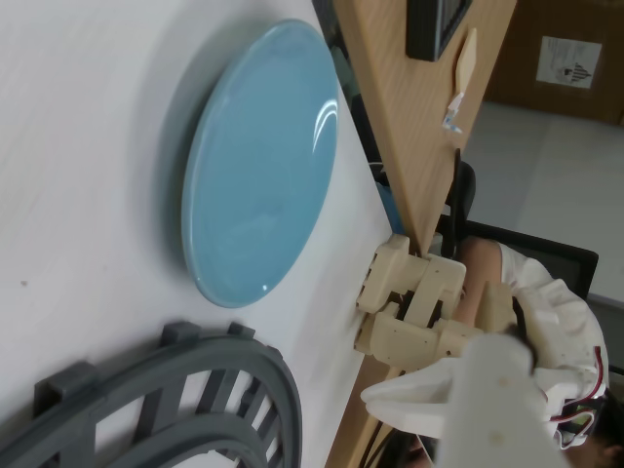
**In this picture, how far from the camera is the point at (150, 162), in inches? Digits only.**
5.1

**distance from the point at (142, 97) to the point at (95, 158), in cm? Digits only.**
2.8

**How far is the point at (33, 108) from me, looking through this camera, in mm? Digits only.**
95

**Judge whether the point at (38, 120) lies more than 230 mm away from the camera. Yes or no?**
No

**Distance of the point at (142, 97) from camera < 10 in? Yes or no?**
Yes

